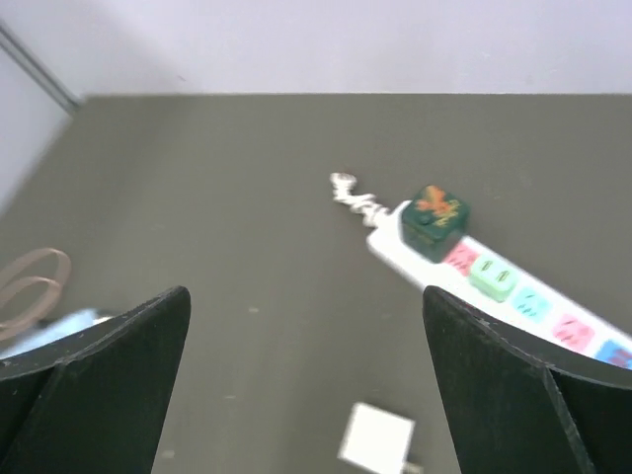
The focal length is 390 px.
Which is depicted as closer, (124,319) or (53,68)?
(124,319)

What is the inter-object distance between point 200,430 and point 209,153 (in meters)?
0.436

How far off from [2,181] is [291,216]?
659 millimetres

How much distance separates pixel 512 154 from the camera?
1.720 feet

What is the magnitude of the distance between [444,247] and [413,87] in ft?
1.078

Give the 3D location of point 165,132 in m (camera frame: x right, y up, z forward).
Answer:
(-0.284, 0.203, 0.727)

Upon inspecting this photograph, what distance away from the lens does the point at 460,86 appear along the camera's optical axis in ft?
1.954

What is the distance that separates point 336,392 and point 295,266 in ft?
0.554

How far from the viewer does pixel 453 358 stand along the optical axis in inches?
4.60

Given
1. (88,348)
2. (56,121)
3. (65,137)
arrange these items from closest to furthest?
(88,348)
(65,137)
(56,121)

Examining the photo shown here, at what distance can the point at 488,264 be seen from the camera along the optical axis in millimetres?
378

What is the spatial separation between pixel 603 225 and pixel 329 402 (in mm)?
376

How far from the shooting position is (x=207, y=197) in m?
0.616

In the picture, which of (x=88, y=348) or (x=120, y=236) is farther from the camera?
(x=120, y=236)

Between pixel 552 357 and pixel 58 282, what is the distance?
2.263ft

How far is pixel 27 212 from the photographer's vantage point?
2.318ft

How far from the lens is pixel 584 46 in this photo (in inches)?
19.49

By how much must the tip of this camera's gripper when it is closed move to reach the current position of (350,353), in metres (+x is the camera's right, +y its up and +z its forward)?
(0.043, -0.109, 0.294)

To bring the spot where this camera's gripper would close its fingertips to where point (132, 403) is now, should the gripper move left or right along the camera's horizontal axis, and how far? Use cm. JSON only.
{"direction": "left", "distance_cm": 4.4}

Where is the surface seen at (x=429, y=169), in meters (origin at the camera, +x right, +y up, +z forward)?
(0.159, 0.100, 0.544)

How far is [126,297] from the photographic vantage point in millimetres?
556

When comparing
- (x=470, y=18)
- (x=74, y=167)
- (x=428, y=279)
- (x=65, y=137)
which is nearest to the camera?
(x=428, y=279)

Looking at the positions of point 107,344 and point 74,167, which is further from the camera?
point 74,167

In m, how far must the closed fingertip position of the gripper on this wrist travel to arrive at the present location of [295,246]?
0.383

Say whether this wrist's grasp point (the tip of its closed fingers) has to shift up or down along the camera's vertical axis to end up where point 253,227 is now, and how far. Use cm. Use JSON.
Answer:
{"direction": "up", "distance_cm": 3.9}

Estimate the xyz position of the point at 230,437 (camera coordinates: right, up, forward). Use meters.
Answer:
(-0.095, -0.220, 0.427)

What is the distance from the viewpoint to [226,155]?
65.6cm
